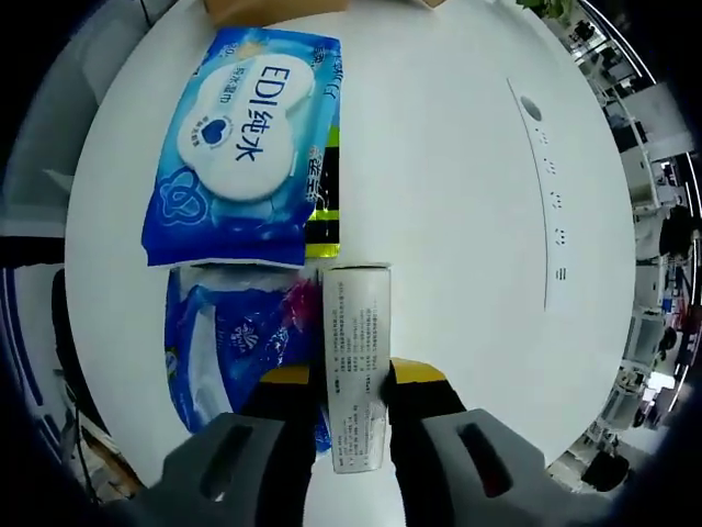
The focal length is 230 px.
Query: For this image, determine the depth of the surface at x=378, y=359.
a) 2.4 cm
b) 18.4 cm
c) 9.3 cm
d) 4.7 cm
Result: c
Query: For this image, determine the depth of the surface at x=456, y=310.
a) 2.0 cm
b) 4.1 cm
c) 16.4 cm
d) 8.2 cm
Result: c
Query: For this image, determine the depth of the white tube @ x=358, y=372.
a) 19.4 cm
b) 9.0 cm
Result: b
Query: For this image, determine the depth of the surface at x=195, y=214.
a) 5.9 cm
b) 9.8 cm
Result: b
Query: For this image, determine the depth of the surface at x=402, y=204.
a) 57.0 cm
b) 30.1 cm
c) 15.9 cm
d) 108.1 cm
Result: c
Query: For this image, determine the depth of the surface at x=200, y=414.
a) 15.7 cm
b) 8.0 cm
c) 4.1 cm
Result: b
